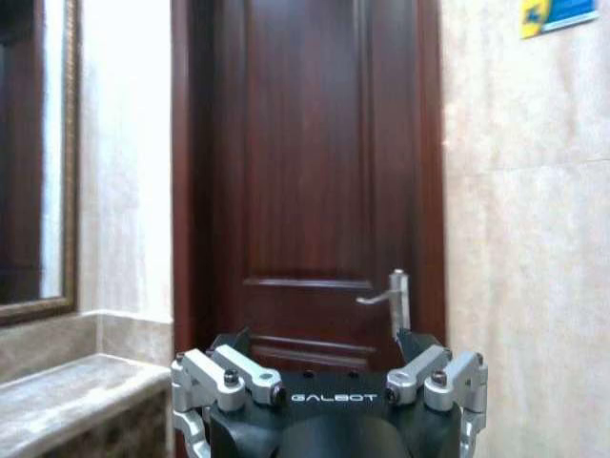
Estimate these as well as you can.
From the camera's viewpoint, the farther of pixel column 152, row 375 and pixel column 60, row 422 is pixel column 152, row 375.
Between pixel column 10, row 205 and pixel column 325, row 75, the object deeper in the scene is pixel column 10, row 205.
From where the picture was taken, pixel column 43, row 42 is about 131.7 cm away.
